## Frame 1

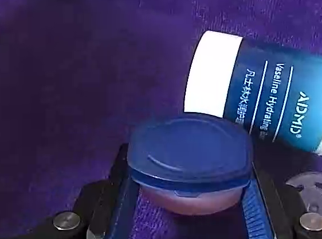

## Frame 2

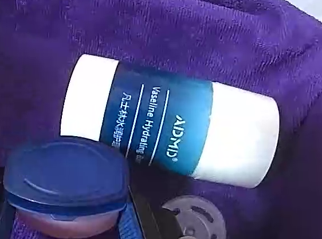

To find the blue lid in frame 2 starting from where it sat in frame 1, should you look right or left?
Left.

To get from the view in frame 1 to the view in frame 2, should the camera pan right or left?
Right.

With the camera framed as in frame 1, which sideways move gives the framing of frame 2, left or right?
Right.

